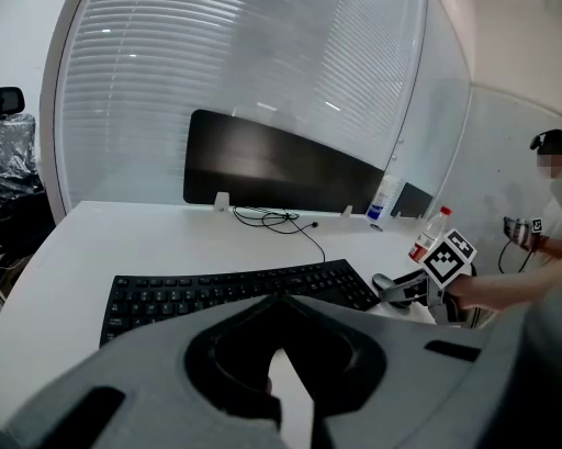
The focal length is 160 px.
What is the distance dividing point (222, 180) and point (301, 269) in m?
0.299

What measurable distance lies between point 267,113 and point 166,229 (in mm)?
395

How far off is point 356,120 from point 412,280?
0.564 metres

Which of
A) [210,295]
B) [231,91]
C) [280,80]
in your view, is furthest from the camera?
[280,80]

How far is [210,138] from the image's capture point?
344 millimetres

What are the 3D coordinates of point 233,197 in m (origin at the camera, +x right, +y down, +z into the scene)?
(-0.135, -0.077, 0.453)

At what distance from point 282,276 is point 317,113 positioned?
0.491 metres

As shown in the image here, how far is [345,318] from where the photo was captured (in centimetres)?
6.9

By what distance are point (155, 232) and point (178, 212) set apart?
0.327 feet

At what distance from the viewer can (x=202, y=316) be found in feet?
0.228

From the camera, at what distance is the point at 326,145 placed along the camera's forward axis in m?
0.531

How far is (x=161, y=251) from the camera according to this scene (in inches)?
10.44

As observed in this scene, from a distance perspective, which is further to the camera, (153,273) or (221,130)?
(221,130)

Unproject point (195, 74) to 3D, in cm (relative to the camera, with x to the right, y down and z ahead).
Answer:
(-20.3, -35.8, 28.1)

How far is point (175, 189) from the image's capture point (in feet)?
1.302

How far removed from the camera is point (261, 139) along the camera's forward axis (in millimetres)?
398

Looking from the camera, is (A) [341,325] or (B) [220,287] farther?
(B) [220,287]

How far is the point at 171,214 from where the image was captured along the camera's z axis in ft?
1.220

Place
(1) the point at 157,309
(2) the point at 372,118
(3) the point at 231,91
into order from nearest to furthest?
1. (1) the point at 157,309
2. (3) the point at 231,91
3. (2) the point at 372,118

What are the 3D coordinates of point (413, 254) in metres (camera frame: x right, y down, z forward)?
(0.432, 0.101, 0.458)

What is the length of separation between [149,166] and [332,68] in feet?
2.011

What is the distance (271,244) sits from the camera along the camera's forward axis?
39.3cm

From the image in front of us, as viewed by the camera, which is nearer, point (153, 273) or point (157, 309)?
point (157, 309)
